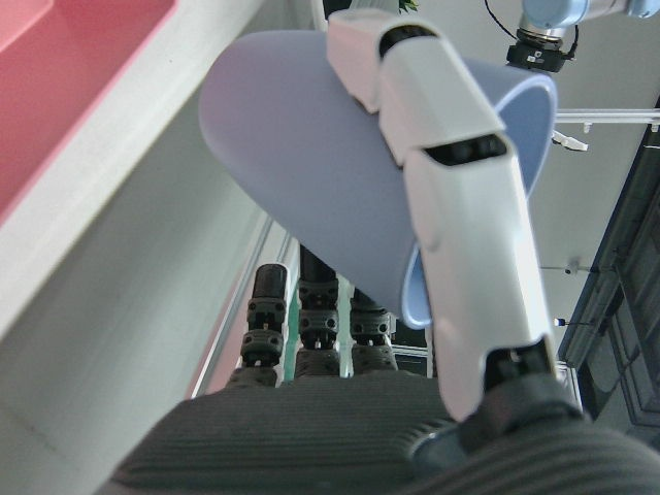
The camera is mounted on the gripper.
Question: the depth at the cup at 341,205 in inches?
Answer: Approximately 5.1 inches.

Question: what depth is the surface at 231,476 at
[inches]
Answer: Approximately 3.1 inches.

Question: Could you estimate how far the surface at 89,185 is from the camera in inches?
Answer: Approximately 16.5 inches.

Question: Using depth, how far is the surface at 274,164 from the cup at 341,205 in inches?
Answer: Approximately 1.1 inches.

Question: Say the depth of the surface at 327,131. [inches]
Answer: Approximately 5.1 inches.

